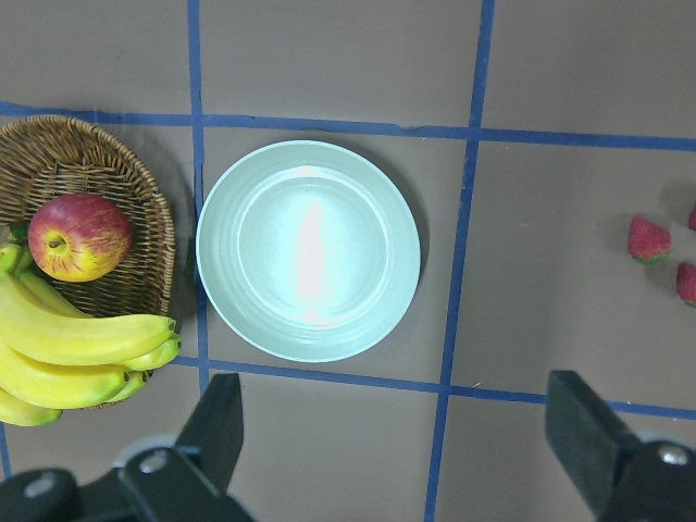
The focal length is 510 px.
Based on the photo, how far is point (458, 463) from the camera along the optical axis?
0.50 m

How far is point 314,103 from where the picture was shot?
42.9 centimetres

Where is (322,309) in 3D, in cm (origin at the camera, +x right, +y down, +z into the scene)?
(-3.1, 4.6, 46.8)

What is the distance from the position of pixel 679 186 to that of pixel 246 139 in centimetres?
36.2

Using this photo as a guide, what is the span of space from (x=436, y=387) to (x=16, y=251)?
0.40 m

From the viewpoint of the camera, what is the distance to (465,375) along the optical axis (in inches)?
18.76

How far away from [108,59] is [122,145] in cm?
8.6

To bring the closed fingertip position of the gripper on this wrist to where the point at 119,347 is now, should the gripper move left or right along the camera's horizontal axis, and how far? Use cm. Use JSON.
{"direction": "left", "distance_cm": 20.1}

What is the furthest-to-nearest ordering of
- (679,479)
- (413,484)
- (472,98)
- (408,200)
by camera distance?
(413,484), (408,200), (472,98), (679,479)

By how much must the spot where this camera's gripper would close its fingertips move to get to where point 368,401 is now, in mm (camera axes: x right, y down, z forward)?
(0, 100, 337)

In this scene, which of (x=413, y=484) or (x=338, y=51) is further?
(x=413, y=484)

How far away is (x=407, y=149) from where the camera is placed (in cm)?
42.9

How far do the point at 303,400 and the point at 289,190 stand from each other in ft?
0.69

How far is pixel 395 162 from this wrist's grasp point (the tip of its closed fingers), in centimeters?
30.0

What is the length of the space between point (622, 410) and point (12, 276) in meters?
0.56

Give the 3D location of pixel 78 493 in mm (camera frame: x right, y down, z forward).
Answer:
(-54, 45, 98)

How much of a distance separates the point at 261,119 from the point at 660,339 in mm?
398

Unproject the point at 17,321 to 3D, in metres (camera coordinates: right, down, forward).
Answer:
(-0.278, 0.051, 0.417)

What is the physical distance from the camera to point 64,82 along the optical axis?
0.45 m

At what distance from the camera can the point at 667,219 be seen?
0.42 m

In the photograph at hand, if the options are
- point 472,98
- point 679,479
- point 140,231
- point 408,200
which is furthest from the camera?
point 140,231

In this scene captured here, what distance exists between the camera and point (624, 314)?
0.44 meters

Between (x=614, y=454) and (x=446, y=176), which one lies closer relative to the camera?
(x=614, y=454)

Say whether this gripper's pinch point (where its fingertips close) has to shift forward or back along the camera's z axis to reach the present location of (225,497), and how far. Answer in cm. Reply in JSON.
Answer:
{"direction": "back", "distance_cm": 7.7}

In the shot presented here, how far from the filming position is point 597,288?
1.445 feet

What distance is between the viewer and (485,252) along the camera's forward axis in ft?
1.46

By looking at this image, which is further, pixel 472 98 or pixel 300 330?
pixel 300 330
